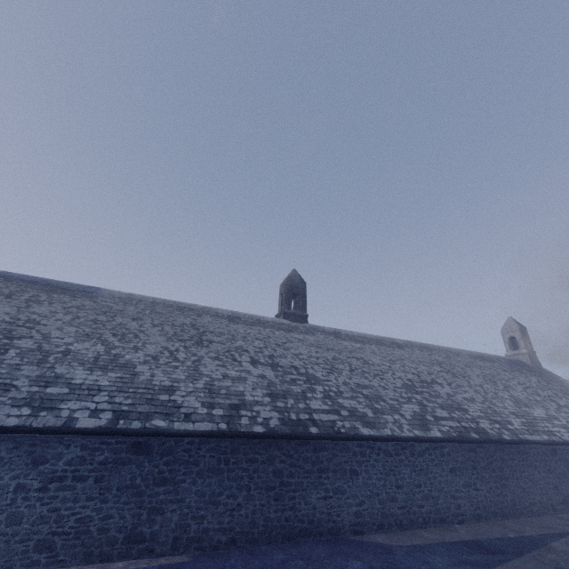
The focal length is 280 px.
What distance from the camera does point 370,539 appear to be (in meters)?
8.99

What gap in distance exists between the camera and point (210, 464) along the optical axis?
842 cm

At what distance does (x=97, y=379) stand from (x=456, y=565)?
11597mm

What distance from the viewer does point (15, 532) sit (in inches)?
256

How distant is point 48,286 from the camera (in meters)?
13.7

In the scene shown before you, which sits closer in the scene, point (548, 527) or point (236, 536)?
point (236, 536)

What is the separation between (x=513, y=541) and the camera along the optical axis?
30.6 ft

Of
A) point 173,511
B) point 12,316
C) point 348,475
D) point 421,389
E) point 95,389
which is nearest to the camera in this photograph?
point 173,511

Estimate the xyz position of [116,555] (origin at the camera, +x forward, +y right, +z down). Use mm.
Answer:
(6973, -4129, 6635)

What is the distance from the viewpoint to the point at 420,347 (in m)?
21.7

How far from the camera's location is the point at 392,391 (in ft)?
46.2

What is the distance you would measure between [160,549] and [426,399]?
12.4 meters

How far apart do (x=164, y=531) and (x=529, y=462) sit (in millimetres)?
15684

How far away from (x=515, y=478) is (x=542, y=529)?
2033 millimetres

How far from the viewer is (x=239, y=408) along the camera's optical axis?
32.3 feet

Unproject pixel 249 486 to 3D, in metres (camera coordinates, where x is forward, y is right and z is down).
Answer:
(8.59, -1.06, 6.10)

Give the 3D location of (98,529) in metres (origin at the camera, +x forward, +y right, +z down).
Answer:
(7.02, -4.60, 6.05)

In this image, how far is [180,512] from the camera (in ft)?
25.4

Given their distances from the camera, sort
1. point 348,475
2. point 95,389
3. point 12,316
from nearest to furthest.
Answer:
point 95,389 < point 348,475 < point 12,316

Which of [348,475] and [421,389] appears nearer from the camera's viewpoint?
[348,475]

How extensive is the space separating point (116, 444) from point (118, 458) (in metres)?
0.37

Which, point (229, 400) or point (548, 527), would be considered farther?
point (548, 527)

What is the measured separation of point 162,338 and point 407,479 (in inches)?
442
